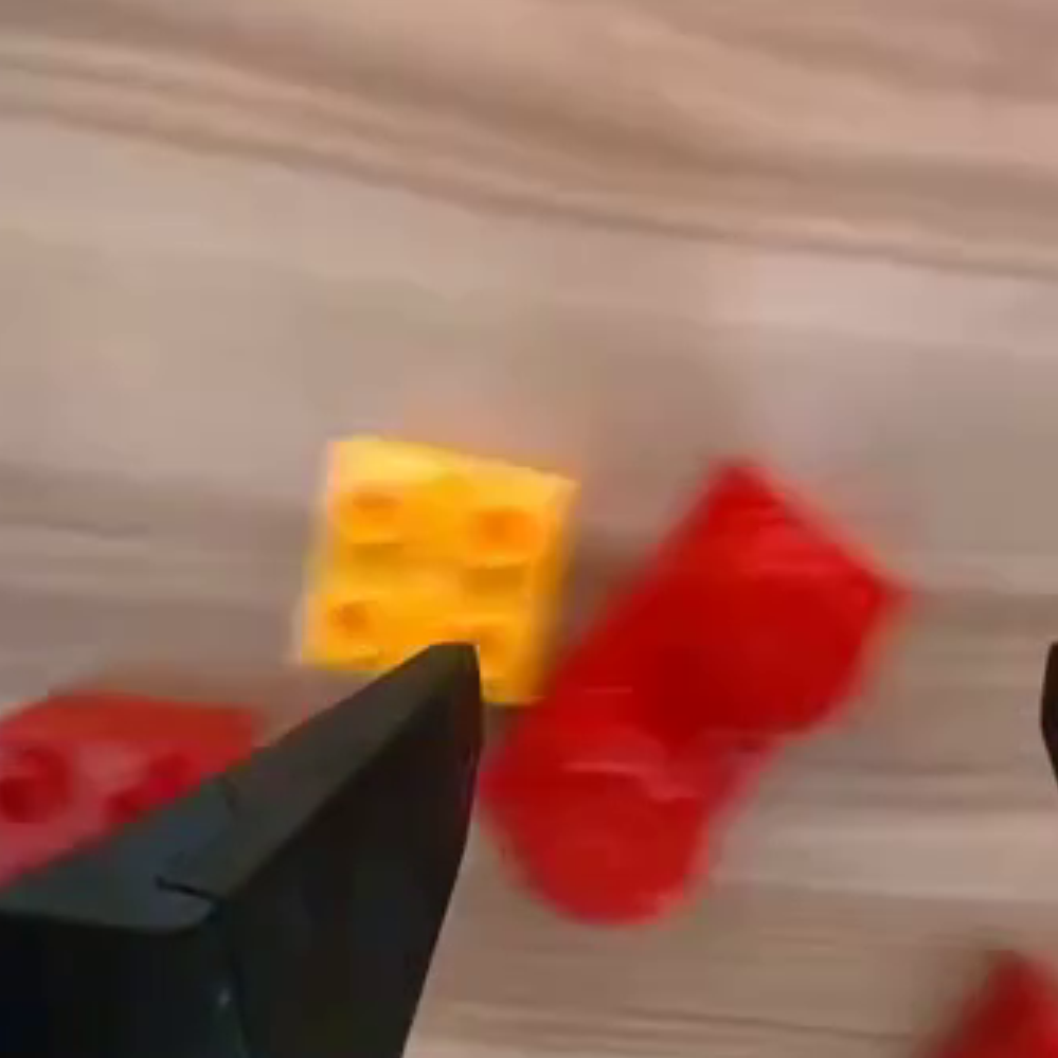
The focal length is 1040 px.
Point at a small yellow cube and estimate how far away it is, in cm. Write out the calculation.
Position in the image: (436, 567)
Endpoints: (314, 544), (557, 593)
Span in the image = √((557 − 314)² + (593 − 544)²) = 248 px
Actual span ≈ 3.3 cm
Distance = focal length × actual span / span in the image = 1040 × 3.3 / 248 = 13.8 cm
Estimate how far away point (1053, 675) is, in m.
0.106
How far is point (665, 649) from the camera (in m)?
0.144
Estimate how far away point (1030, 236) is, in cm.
16.1
